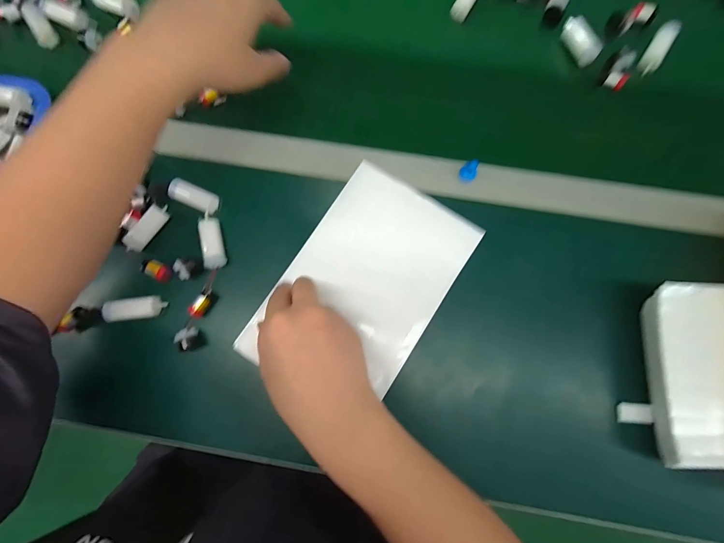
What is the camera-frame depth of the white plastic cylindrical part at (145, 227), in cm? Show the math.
Edges: (163, 208), (127, 249)
Real size across the line of sight ≈ 5.8 cm
Apparent size = √((163 − 127)² + (249 − 208)²) = 55 px
Focal length ≈ 340 px
Distance = focal length × real size ÷ apparent size = 340 × 5.8 ÷ 55 = 35.9 cm
